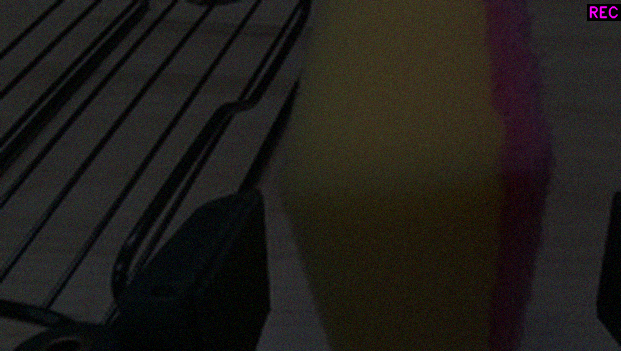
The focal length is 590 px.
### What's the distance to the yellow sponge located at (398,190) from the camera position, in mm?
roughly 62mm

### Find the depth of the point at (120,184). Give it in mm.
roughly 234mm

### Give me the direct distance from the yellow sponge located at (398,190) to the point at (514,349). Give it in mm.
roughly 41mm

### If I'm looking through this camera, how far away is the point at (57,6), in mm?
roughly 314mm

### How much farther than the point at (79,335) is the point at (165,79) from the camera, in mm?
roughly 206mm

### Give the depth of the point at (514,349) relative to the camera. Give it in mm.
roughly 85mm

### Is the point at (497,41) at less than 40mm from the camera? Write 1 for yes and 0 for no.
0

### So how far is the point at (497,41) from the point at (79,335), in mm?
roughly 61mm

